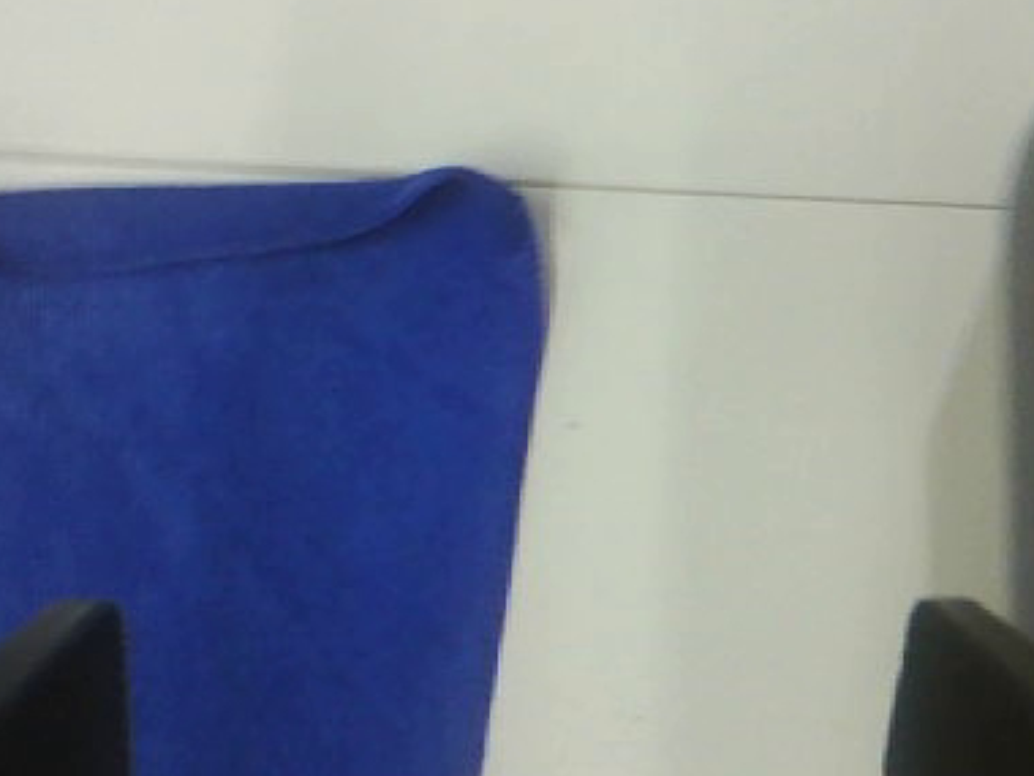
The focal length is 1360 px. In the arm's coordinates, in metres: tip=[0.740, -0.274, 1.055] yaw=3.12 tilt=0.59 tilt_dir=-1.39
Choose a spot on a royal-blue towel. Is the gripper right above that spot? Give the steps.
Royal-blue towel: at (229, 412)
Spot straight below the gripper: (617, 657)
Offset right in the image ≈ -0.132 m
Offset up in the image ≈ 0.082 m
Image right, in the arm's axes = (cos(yaw), sin(yaw)) = (cos(3.12), sin(3.12)) = (-1.000, 0.022)
Image up, in the arm's axes = (-sin(yaw), cos(yaw)) = (-0.022, -1.000)
Move = offset right × image right + offset up × image up = -0.132 × (-1.000, 0.022) + 0.082 × (-0.022, -1.000) = (0.130, -0.085) m
New position = tip + move = (0.740, -0.274) + (0.130, -0.085) = (0.870, -0.359) m
Distance to move = √(0.130² + (-0.085)²) = 0.155 m
Lined up (within 0.02 m)? 0.155 ≥ 0.02, so no
